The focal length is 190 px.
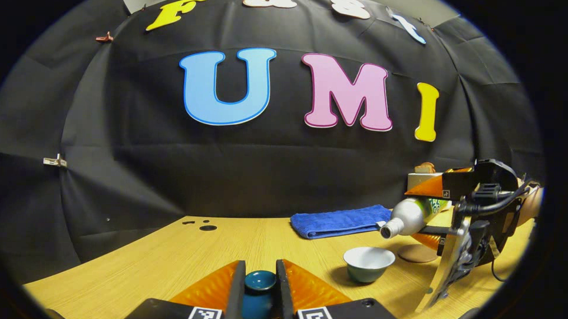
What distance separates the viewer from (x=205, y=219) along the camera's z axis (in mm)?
571

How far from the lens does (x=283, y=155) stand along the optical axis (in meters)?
0.606

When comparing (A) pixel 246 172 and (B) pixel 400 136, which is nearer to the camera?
(A) pixel 246 172

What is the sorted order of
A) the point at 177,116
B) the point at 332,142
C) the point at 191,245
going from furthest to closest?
the point at 332,142
the point at 177,116
the point at 191,245

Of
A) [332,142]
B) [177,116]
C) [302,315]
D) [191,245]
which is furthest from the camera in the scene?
[332,142]

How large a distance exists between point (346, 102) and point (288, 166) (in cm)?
33.2

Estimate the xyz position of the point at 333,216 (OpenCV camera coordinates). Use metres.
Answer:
(0.160, 0.201, 0.553)

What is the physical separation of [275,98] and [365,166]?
41.7 cm

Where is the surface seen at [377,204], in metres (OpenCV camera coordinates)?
(0.382, 0.196, 0.677)

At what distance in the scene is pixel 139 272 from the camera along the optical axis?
18.3cm

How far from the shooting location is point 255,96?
563mm

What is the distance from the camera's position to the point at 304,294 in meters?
0.074

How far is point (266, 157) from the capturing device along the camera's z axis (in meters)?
0.597

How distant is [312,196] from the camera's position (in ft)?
2.078

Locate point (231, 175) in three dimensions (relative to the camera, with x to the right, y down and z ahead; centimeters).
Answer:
(-16.7, 5.8, 58.6)

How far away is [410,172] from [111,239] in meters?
1.196

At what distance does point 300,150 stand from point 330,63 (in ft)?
1.300

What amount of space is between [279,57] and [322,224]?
0.627 meters

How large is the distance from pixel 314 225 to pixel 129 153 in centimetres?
65.3

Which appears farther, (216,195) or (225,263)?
(216,195)

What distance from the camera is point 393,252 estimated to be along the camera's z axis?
296 mm

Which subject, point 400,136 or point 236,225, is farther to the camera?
point 400,136

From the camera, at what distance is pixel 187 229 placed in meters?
0.460
